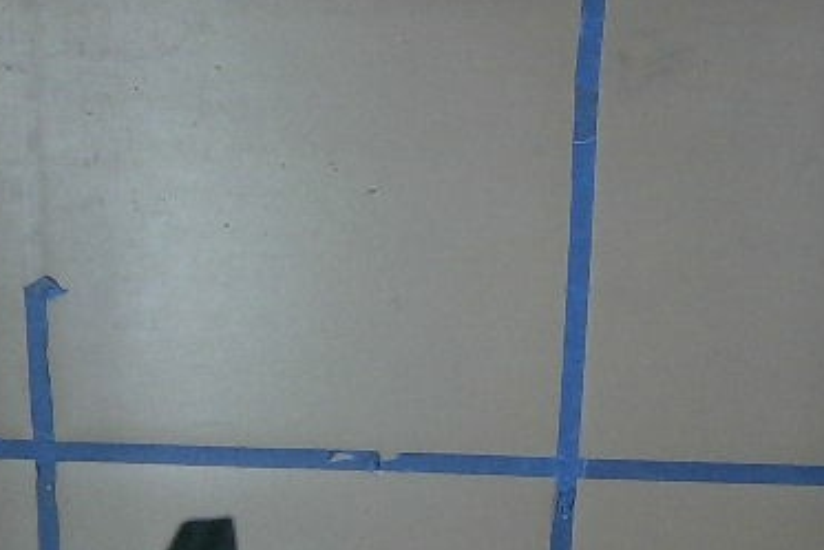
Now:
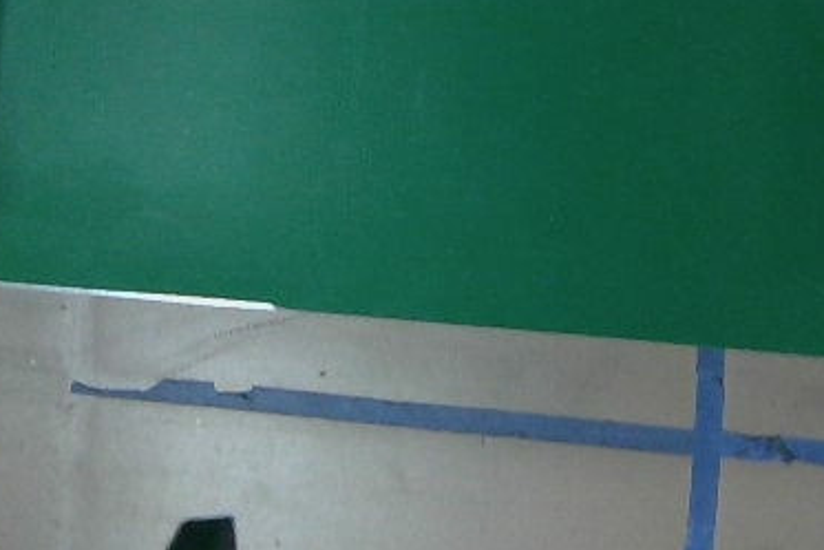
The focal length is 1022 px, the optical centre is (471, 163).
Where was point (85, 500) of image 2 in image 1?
[32, 43]
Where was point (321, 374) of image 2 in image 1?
out of view
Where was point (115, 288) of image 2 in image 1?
out of view
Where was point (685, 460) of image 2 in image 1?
out of view
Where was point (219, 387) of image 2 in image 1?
out of view
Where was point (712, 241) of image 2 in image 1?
out of view
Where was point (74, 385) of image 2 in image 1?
out of view
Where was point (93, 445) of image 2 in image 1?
out of view
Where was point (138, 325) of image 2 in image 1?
out of view
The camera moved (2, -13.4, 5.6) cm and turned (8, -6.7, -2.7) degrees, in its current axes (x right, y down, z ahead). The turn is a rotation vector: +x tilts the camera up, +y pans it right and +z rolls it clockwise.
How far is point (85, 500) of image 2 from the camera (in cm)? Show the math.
Match in image 1: (32, 43)
Lens distortion: small
Without the rotation = (32, 43) rotated by (-8, 6.7, 2.7) degrees = (173, 172)
Disparity in y = 172 - 500 = -328 px
Pixels from centre = 172 - 163 = 9 px
Depth = (focal length × move down - pixels from centre × move ahead) / disparity = (1022 × (-13.4) - 9 × 5.6) / (-328) = (-13694.8 - 50.4) / (-328) = -13745.2 / (-328) = 41.9 cm
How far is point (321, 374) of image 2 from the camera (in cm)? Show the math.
Match in image 1: out of view, so can't triangulate
Estimated depth ≈ 40.1 cm
